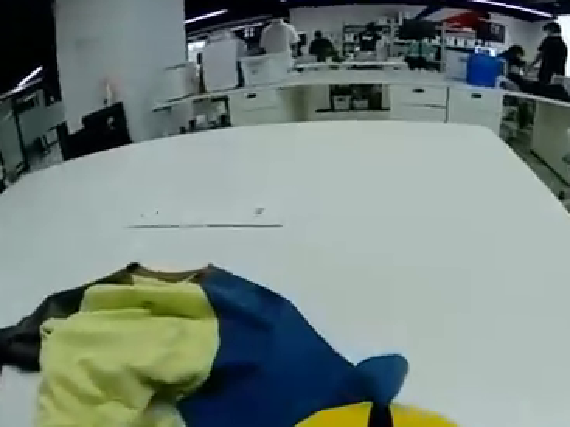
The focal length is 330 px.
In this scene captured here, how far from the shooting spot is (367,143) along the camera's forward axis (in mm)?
742

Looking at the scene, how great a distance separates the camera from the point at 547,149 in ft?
7.489

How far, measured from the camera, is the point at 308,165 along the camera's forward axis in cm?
64.8

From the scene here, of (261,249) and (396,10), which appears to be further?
(396,10)

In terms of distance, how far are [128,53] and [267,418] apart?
290.0cm

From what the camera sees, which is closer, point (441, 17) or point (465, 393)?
point (465, 393)

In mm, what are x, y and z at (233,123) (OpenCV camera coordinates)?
(-393, -648, 2312)

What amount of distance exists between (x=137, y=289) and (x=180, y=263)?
0.088 meters

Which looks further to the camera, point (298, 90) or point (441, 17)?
point (441, 17)

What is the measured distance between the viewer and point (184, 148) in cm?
94.9

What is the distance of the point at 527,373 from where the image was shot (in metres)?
0.185

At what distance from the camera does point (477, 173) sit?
536 millimetres

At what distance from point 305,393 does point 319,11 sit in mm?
6972

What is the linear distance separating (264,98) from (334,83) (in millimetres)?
489

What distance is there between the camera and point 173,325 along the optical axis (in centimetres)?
30.2

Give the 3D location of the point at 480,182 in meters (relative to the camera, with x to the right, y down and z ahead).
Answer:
(0.337, -0.063, 0.500)

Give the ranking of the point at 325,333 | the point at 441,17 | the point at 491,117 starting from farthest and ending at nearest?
the point at 441,17 > the point at 491,117 > the point at 325,333

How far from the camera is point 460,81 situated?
2.099 meters

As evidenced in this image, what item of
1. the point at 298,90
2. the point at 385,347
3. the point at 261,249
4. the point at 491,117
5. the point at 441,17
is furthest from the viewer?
the point at 441,17

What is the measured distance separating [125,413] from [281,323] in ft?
0.535

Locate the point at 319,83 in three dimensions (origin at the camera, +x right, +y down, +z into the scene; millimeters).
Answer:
(196, -917, 2176)

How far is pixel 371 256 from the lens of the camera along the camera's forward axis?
0.360 metres

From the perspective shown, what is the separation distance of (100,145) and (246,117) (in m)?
1.250
